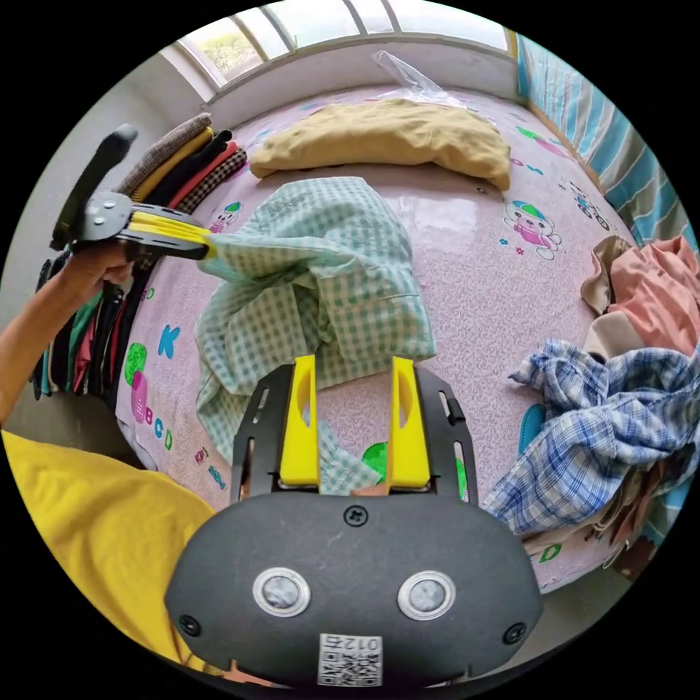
Is point (503, 464) further away from the camera than point (186, 343)? Answer yes or no.
no
I'd like the distance from the camera to point (405, 179). Measure in inches.
12.2 in
Which of the two, point (248, 292) or point (437, 436), is further from the camera?
point (248, 292)
I'm trying to figure out if point (469, 387) or point (278, 447) is closer to the camera. Which?
point (278, 447)
Can you measure point (437, 436) to point (278, 447)? Measure in inches.
2.4 in
